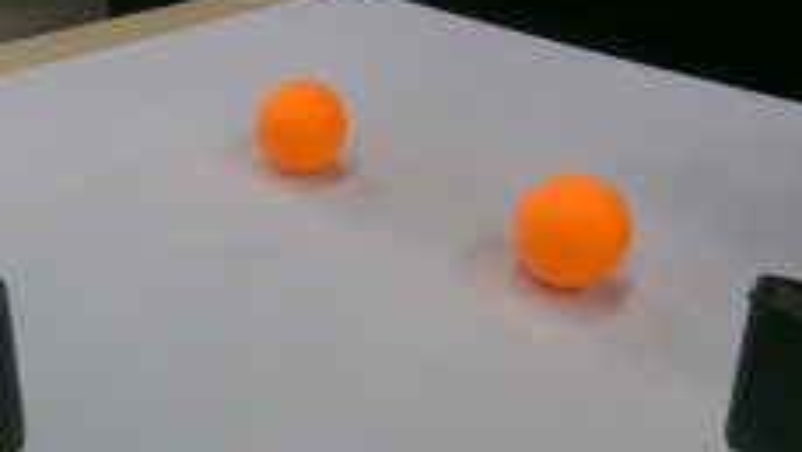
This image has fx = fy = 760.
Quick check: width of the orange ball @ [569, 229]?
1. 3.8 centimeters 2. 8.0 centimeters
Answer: 1
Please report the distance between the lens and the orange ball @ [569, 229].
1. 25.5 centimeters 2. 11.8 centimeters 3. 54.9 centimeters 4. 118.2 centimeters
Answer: 1
